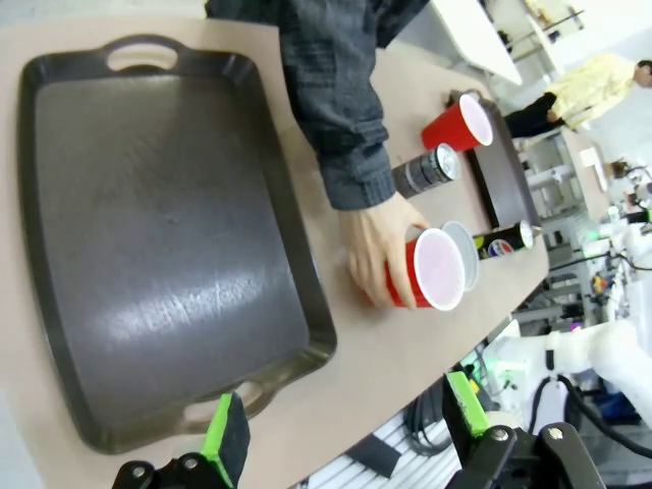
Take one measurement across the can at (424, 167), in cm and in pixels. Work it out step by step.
Physical size ~ 4.8 cm
Endpoints: (419, 156), (434, 186)
Size in the image = sqrt((434 - 419)**2 + (186 - 156)**2) = 34 px
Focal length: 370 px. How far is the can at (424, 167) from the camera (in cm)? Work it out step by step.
Depth = focal length * physical size / size in the image = 370 * 4.8 / 34 = 52.2 cm
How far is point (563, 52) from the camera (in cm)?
237.6
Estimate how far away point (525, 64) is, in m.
2.62
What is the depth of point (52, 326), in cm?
25.9
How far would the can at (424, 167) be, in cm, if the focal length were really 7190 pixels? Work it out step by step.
Depth = focal length * physical size / size in the image = 7190 * 4.8 / 34 = 1015.1 cm
